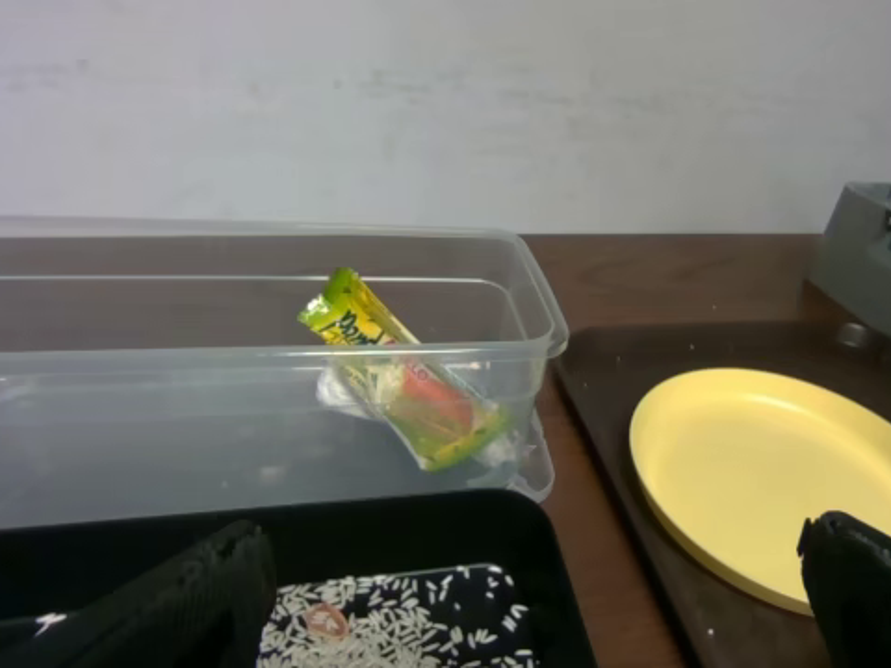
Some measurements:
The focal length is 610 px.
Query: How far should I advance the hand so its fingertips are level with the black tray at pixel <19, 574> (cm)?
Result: 9 centimetres
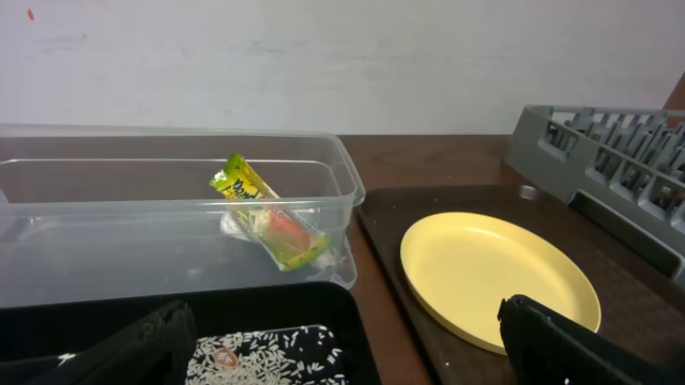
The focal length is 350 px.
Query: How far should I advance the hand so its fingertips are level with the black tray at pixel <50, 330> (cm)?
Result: 9 centimetres
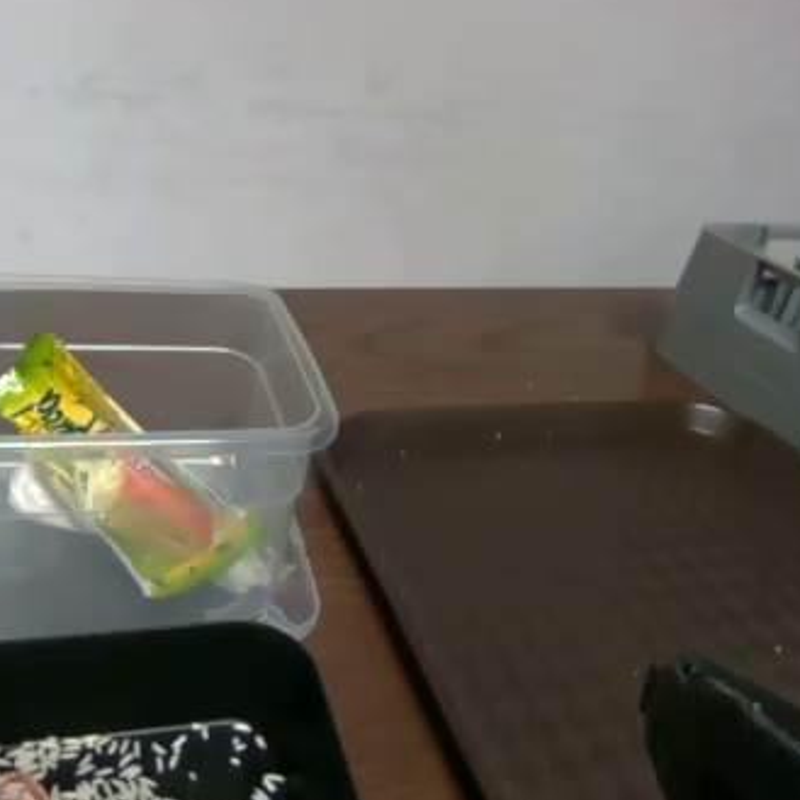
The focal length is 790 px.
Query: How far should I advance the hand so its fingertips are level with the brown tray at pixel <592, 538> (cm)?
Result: 26 centimetres
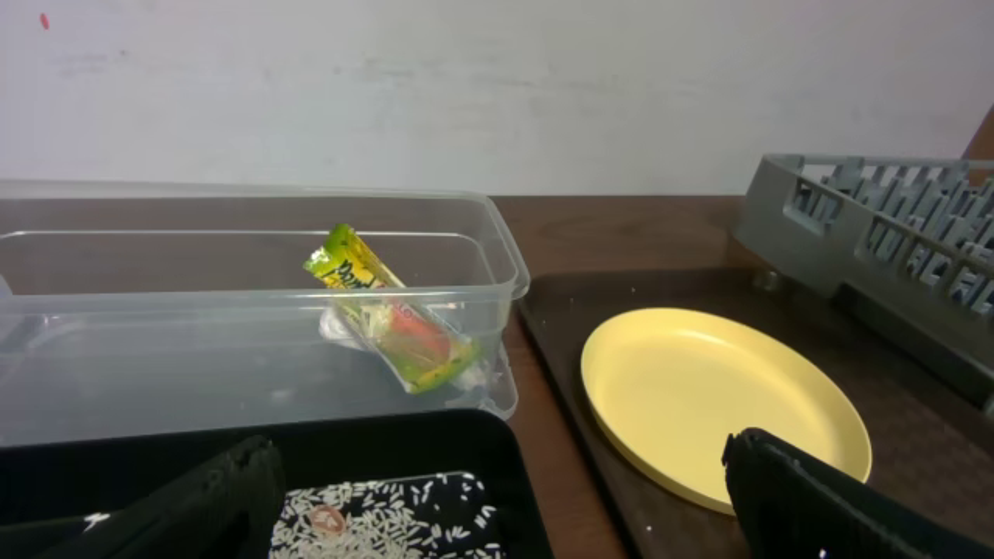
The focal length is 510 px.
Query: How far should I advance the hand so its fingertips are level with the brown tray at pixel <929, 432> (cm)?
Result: 20 centimetres
